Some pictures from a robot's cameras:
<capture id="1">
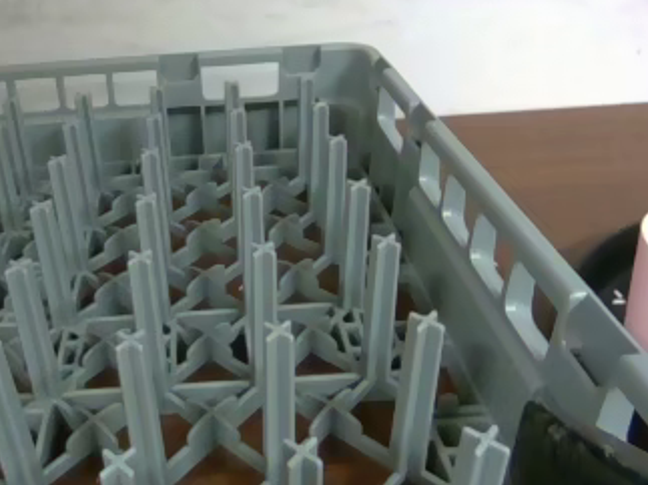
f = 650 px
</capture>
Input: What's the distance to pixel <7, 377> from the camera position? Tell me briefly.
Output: Pixel <7, 377> sits 0.232 metres from the camera.
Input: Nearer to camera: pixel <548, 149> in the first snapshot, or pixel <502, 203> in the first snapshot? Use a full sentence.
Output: Between pixel <548, 149> in the first snapshot and pixel <502, 203> in the first snapshot, the one closer to the camera is pixel <502, 203> in the first snapshot.
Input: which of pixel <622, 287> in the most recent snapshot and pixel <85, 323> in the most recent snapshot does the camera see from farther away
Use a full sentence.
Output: Of the two, pixel <622, 287> in the most recent snapshot and pixel <85, 323> in the most recent snapshot, the farther is pixel <622, 287> in the most recent snapshot.
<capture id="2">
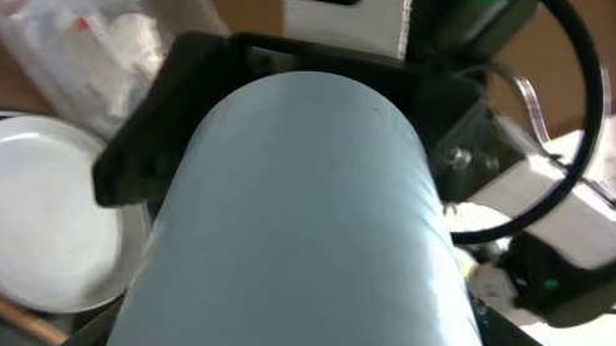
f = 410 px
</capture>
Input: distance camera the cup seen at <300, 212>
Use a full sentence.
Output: The camera is separated from the cup seen at <300, 212> by 0.065 metres.
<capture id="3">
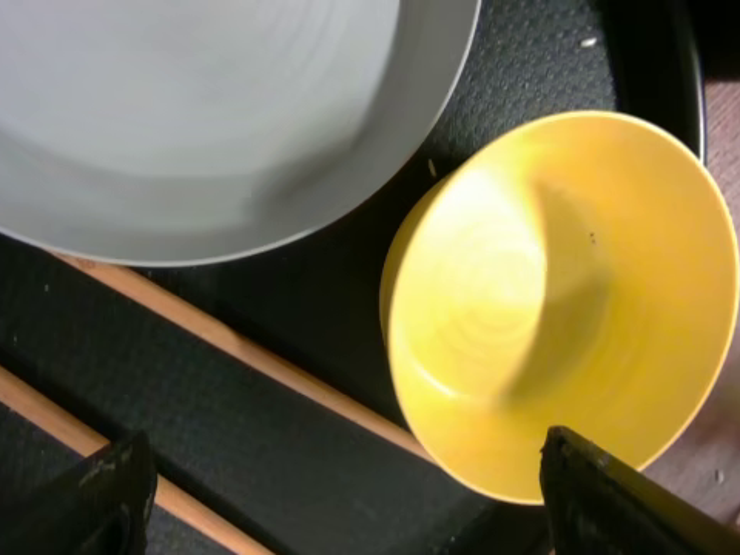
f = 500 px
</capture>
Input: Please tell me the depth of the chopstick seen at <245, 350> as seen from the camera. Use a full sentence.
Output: Seen from the camera, the chopstick seen at <245, 350> lies at a depth of 0.170 metres.
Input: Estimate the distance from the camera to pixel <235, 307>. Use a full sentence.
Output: The estimated depth of pixel <235, 307> from the camera is 0.168 metres.
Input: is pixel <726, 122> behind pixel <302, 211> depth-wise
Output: yes
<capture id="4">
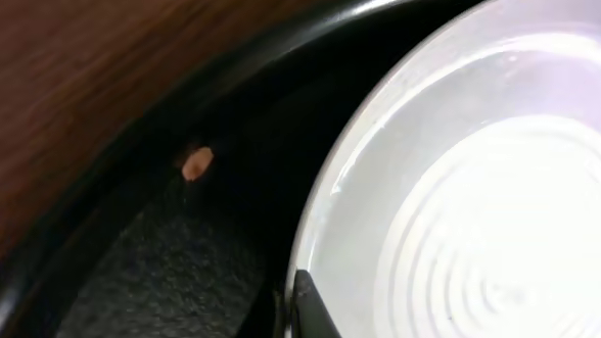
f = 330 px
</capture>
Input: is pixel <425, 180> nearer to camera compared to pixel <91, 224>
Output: no
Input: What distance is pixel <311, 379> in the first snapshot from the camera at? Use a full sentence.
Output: The range from the camera to pixel <311, 379> in the first snapshot is 0.322 metres.
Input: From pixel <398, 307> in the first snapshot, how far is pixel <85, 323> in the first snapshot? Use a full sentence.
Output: Going straight from pixel <398, 307> in the first snapshot to pixel <85, 323> in the first snapshot covers 0.175 metres.
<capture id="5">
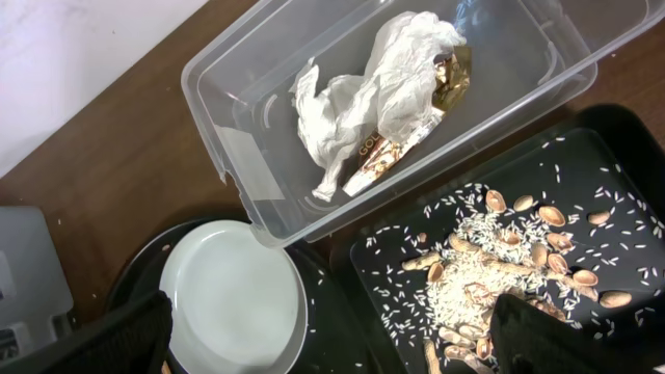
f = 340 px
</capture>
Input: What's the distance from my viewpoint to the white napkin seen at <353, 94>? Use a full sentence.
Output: By my estimate, the white napkin seen at <353, 94> is 0.334 metres from the camera.
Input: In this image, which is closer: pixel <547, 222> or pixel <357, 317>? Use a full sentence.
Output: Weighing pixel <547, 222> against pixel <357, 317> for camera distance, the nearer is pixel <547, 222>.
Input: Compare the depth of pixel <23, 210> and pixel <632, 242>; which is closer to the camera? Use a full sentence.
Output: For pixel <23, 210> versus pixel <632, 242>, closer to the camera is pixel <632, 242>.
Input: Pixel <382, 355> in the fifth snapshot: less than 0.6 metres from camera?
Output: yes
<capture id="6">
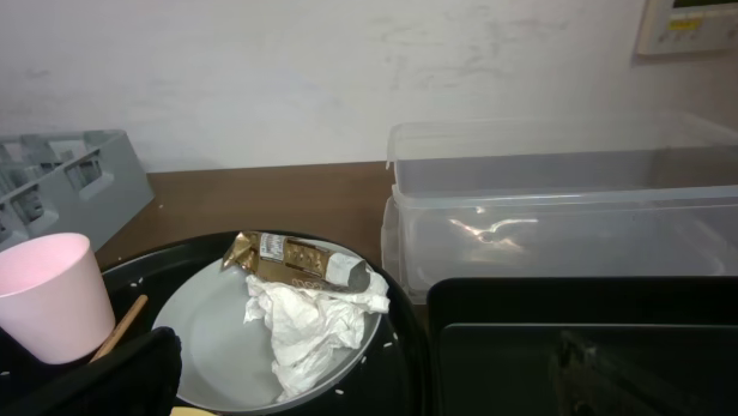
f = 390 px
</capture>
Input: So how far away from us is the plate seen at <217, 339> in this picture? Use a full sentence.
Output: The plate seen at <217, 339> lies at roughly 0.317 metres from the camera.
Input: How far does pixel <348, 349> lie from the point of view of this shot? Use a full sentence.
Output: From where the picture was taken, pixel <348, 349> is about 0.287 metres away.
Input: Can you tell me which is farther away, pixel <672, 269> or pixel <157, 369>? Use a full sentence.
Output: Given pixel <672, 269> and pixel <157, 369>, the farther one from the lens is pixel <672, 269>.
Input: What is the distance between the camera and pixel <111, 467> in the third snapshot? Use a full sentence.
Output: By my estimate, pixel <111, 467> in the third snapshot is 0.078 metres from the camera.
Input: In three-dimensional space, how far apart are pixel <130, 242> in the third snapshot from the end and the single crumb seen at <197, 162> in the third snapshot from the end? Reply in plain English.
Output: Straight-line distance, pixel <130, 242> in the third snapshot from the end to the single crumb seen at <197, 162> in the third snapshot from the end: 0.030 metres.
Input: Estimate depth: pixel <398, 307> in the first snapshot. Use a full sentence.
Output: The distance between the lens and pixel <398, 307> in the first snapshot is 0.382 metres.
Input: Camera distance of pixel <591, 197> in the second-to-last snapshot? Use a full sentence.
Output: Pixel <591, 197> in the second-to-last snapshot is at a depth of 0.285 metres.
